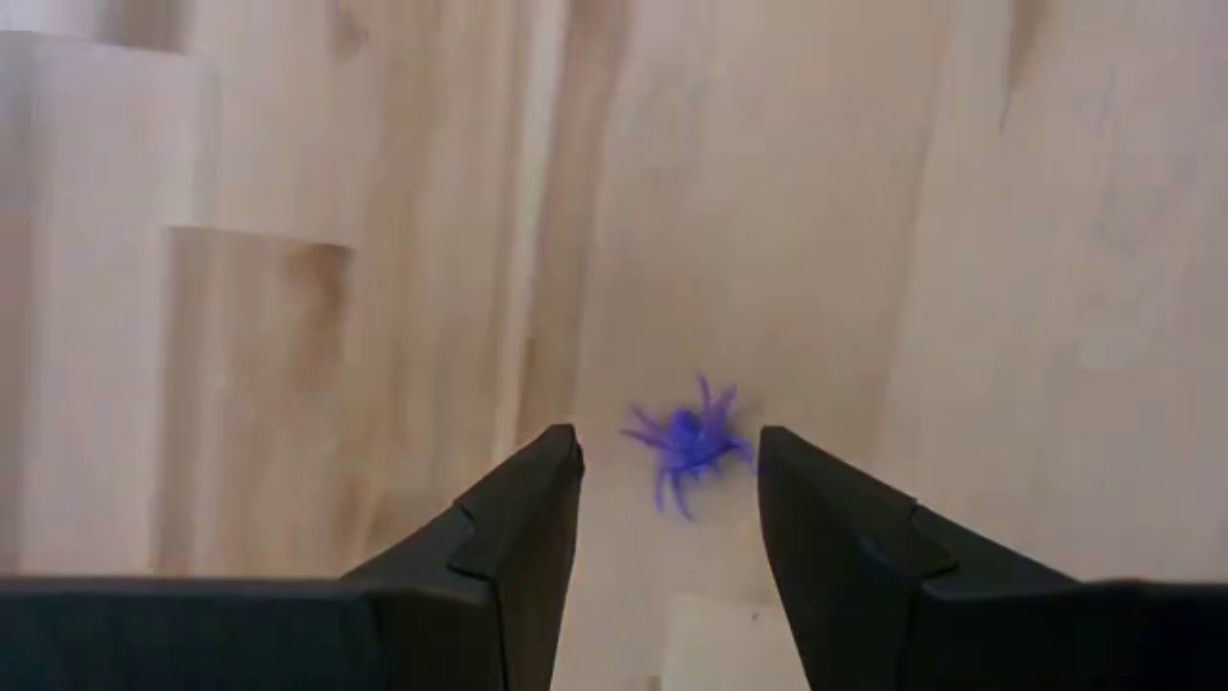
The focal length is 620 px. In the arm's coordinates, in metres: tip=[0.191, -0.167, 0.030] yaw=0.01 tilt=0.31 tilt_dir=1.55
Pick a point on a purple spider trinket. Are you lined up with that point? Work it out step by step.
Purple spider trinket: at (689, 446)
Where the gripper would land: (658, 421)
Gap right in the picture: about 0.007 m
Gap up in the picture: about -0.006 m
Picture right, in the arm's axes = (cos(yaw), sin(yaw)) = (cos(0.01), sin(0.01)) = (1.000, 0.010)
Picture up, in the arm's axes = (-sin(yaw), cos(yaw)) = (-0.010, 1.000)
Move = gap right * picture right + gap up * picture up = 0.007 * (1.000, 0.010) + (-0.006) * (-0.010, 1.000) = (0.007, -0.006) m
Goal = tip + move = (0.191, -0.167) + (0.007, -0.006) = (0.198, -0.173) m
Distance to move = sqrt(0.007^2 + (-0.006)^2) = 0.009 m
Lined up (within 0.02 m)? 0.009 < 0.02, so yes
